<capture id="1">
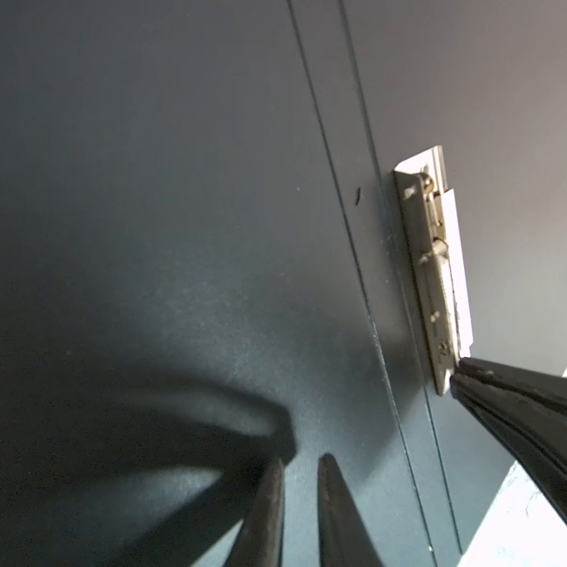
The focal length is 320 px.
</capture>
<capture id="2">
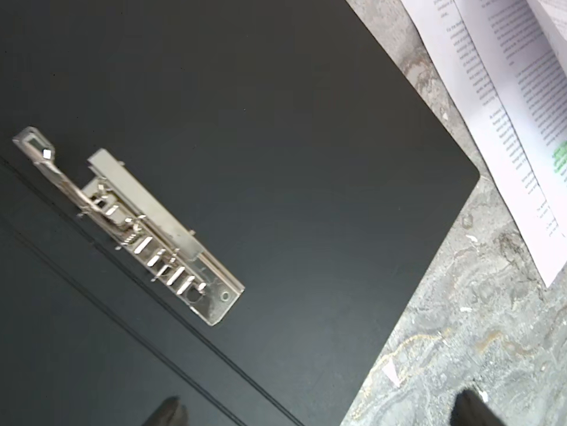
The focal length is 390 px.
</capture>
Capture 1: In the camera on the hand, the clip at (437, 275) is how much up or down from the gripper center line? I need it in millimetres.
up by 39mm
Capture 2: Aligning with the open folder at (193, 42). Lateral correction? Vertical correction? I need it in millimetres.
left by 76mm, then up by 54mm
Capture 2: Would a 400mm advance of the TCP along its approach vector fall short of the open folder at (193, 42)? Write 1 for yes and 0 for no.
0
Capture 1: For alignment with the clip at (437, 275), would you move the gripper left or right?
right
